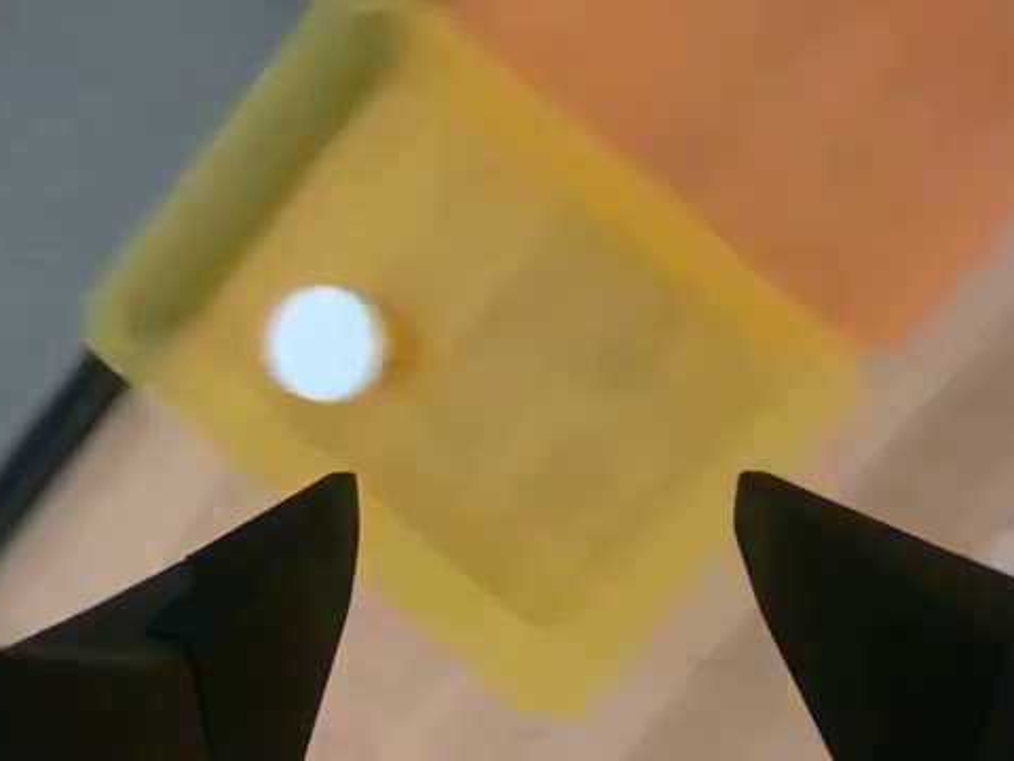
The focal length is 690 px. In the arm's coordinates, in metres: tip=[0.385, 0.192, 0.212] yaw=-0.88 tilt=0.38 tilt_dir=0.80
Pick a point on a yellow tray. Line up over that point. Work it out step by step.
Yellow tray: pixel (505, 402)
Where the gripper would land: (532, 440)
Gap right in the picture ≈ -0.013 m
Gap up in the picture ≈ 0.017 m
Picture right, in the arm's axes = (cos(yaw), sin(yaw)) = (cos(-0.88), sin(-0.88)) = (0.637, -0.771)
Picture up, in the arm's axes = (-sin(yaw), cos(yaw)) = (0.771, 0.637)
Move = gap right × picture right + gap up × picture up = -0.013 × (0.637, -0.771) + 0.017 × (0.771, 0.637) = (0.005, 0.021) m
New position = tip + move = (0.385, 0.192) + (0.005, 0.021) = (0.390, 0.213) m
Length of the move = √(0.005² + 0.021²) = 0.022 m
Lined up to begin with (within 0.02 m)? 0.022 ≥ 0.02, so no
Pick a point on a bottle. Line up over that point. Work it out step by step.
Bottle: pixel (328, 345)
Where the gripper would land: (532, 440)
Gap right in the picture ≈ -0.079 m
Gap up in the picture ≈ 0.039 m
Picture right, in the arm's axes = (cos(yaw), sin(yaw)) = (cos(-0.88), sin(-0.88)) = (0.637, -0.771)
Picture up, in the arm's axes = (-sin(yaw), cos(yaw)) = (0.771, 0.637)
Move = gap right × picture right + gap up × picture up = -0.079 × (0.637, -0.771) + 0.039 × (0.771, 0.637) = (-0.020, 0.086) m
New position = tip + move = (0.385, 0.192) + (-0.020, 0.086) = (0.365, 0.278) m
Length of the move = √((-0.020)² + 0.086²) = 0.088 m
Lined up to begin with (within 0.02 m)? 0.088 ≥ 0.02, so no
